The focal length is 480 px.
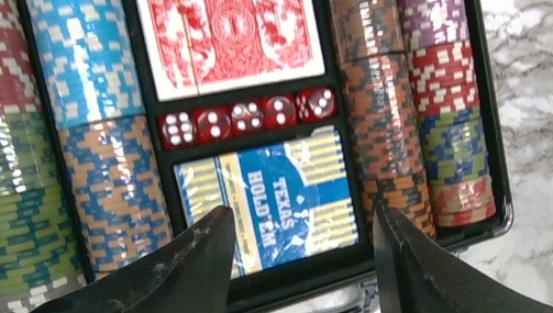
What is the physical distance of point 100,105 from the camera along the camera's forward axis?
219mm

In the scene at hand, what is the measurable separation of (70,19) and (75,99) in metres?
0.03

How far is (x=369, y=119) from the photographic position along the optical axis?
255mm

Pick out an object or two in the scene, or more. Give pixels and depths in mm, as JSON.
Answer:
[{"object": "blue deck", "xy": [283, 201], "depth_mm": 259}, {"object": "red deck", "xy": [227, 26], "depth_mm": 252}]

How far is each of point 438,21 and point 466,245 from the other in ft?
0.44

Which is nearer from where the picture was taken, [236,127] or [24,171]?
[24,171]

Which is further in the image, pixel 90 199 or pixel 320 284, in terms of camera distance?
pixel 320 284

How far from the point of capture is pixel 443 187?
0.27 metres

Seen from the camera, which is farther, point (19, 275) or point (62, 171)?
point (62, 171)

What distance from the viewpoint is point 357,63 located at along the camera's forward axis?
9.96 inches

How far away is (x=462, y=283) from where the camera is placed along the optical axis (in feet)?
0.27

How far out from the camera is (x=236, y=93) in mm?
256

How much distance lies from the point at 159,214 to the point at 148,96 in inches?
2.33

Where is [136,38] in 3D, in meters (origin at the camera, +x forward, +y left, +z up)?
(0.243, 0.068, 0.058)

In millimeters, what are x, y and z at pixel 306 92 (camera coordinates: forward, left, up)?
(262, -17, 35)

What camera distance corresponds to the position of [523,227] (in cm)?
33.1

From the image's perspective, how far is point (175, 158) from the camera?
0.25m

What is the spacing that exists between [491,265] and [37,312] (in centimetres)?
32.0
